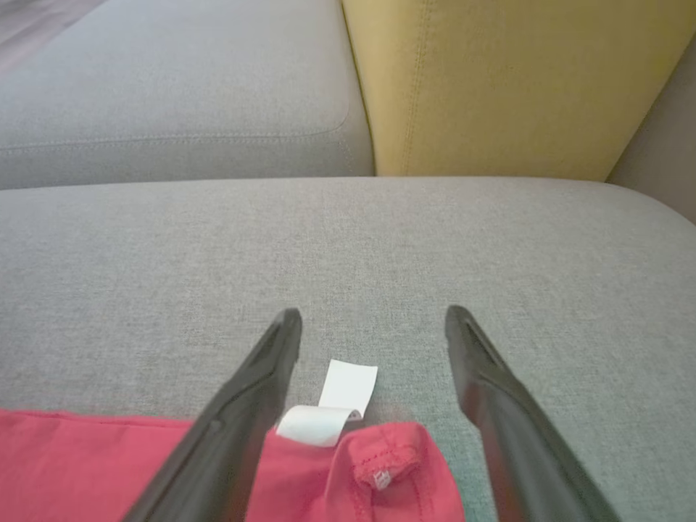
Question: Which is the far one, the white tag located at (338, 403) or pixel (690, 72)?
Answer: pixel (690, 72)

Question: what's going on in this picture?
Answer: a gripper's two dark fingers are over a piece of red fabric with a white label, lying on a grey upholstered seat with a yellow cushion behind.

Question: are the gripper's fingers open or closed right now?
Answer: open, with nothing held

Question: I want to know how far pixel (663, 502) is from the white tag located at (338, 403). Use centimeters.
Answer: 15.6

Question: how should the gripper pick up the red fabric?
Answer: pinch the bunched-up part that sticks up, then lift it gently.

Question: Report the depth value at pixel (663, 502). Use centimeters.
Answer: 14.0

